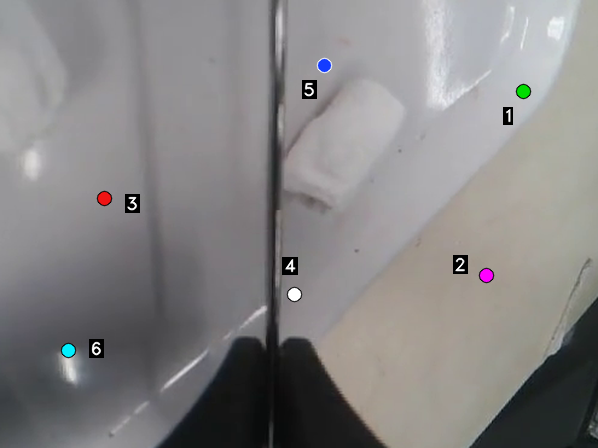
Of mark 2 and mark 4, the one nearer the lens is mark 4.
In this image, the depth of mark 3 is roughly 0.103 m.
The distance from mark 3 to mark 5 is 0.059 m.
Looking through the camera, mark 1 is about 0.200 m away.
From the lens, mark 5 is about 0.133 m away.
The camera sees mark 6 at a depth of 0.109 m.
